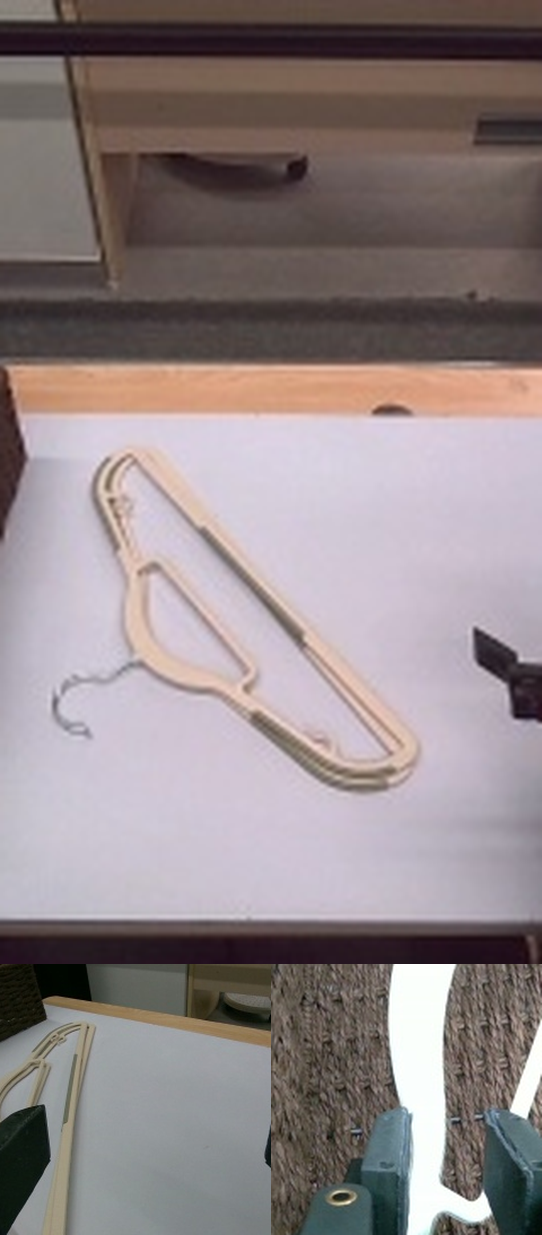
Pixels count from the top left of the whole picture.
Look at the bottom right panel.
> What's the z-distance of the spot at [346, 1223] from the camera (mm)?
62mm
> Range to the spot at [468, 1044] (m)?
0.195m
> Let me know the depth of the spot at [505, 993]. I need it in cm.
20.5cm
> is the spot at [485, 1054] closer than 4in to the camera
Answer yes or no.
no
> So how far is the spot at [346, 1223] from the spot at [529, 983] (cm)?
18.7cm
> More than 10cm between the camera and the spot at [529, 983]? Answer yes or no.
yes
